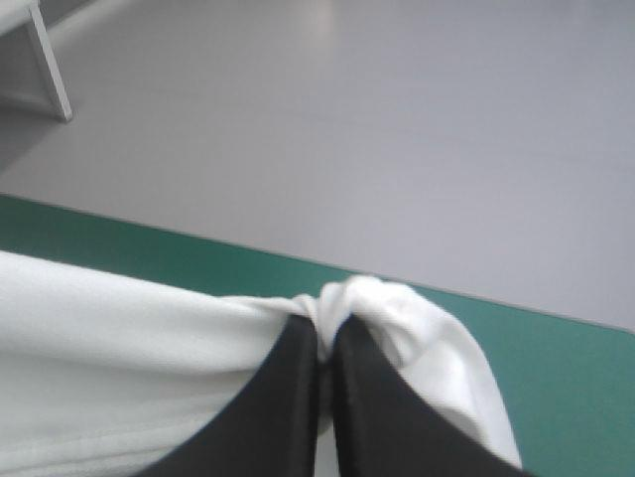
Input: Okay, point (x=371, y=462) versus point (x=624, y=339): which one's closer to the camera? Tell me briefly.
Output: Point (x=371, y=462) is closer to the camera.
Input: Okay, how far behind point (x=188, y=458) does point (x=283, y=368) sit? Round it. Tell me briefly.
Output: Looks like 3 cm.
Input: Which one's nearer, point (x=353, y=426) or point (x=288, y=330)? Tell me briefly.
Output: Point (x=353, y=426), it seems.
Input: does point (x=267, y=455) exceed 3 cm in distance from the camera
Output: yes
Input: Please estimate how far point (x=371, y=462) lies from point (x=288, y=330). Round it. Tell me briefly.
Output: Straight line: 5 cm.
